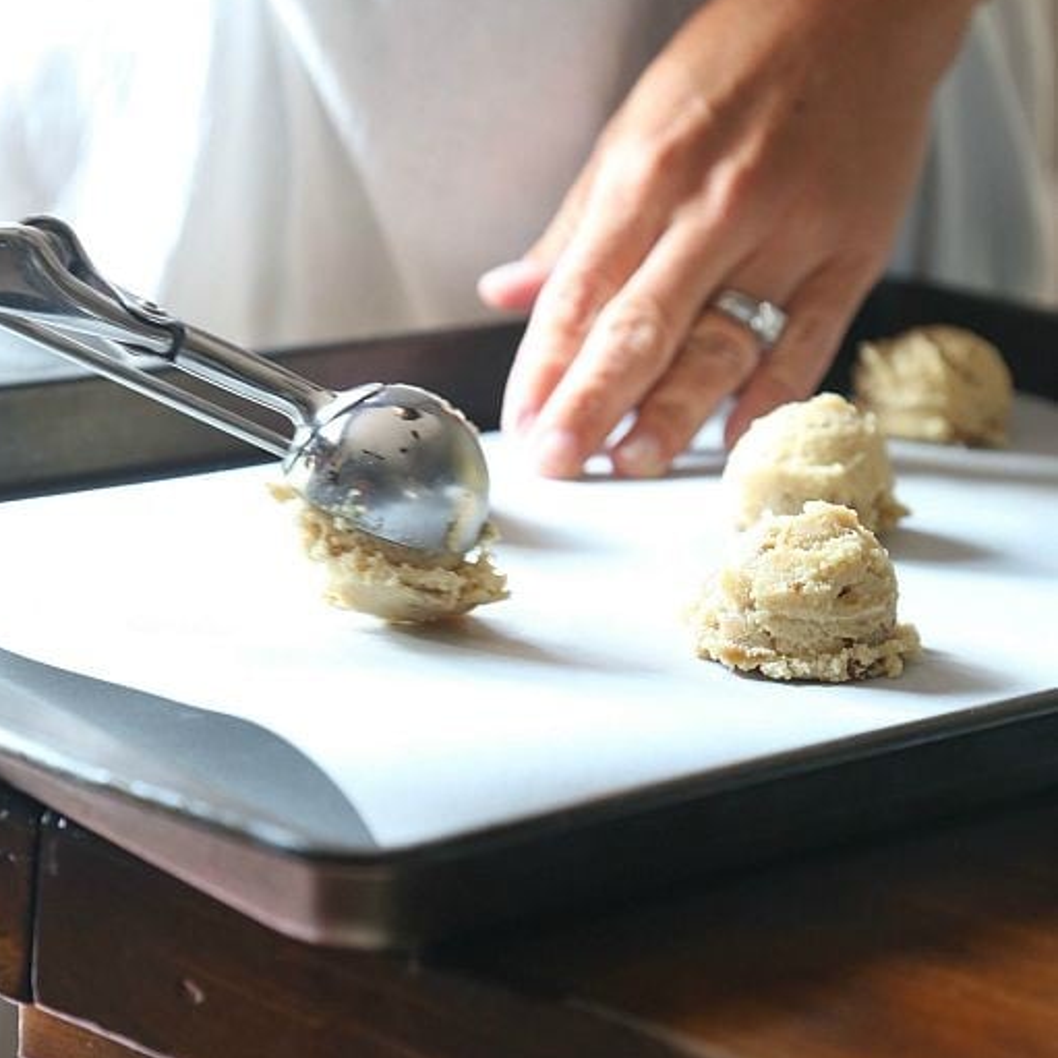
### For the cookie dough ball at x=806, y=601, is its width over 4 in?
no

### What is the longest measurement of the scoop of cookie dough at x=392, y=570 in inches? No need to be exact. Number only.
2

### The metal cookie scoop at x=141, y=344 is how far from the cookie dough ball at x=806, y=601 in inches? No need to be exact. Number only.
6

